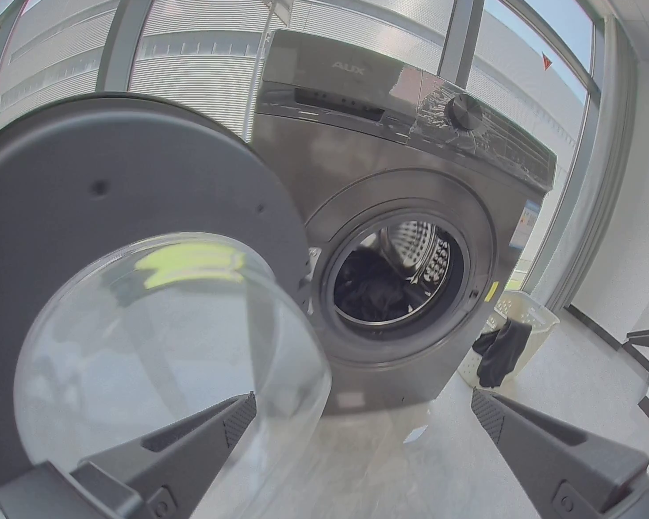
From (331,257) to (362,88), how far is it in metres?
0.257

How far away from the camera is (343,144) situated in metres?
0.303

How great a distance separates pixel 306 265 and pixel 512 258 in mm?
467

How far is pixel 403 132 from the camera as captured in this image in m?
0.297

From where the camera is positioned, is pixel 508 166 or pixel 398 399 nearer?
pixel 508 166

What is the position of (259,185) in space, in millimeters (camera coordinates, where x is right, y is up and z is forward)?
(-56, 64, 193)

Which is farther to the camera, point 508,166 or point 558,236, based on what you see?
point 558,236

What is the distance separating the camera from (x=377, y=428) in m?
0.571

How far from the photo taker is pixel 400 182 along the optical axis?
1.115ft

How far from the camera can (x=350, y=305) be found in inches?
23.97

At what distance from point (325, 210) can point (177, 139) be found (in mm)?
249

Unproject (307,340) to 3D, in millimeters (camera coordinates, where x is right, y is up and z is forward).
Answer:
(-20, -84, 233)

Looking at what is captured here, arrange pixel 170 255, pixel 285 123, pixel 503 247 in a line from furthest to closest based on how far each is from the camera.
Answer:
pixel 503 247 → pixel 285 123 → pixel 170 255

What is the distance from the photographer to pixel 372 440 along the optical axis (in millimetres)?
535

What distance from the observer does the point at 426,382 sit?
59.1cm

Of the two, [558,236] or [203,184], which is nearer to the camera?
[203,184]

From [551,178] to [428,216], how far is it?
0.323m

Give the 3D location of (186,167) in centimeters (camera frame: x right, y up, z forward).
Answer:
(-8.6, 5.7, 12.8)

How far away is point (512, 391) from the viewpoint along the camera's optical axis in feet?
2.256

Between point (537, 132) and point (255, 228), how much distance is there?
1.881 meters

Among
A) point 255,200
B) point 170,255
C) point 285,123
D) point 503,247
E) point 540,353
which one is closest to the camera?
point 170,255

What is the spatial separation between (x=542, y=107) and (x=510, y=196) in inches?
59.21

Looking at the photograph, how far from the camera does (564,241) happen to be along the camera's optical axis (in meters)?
1.175
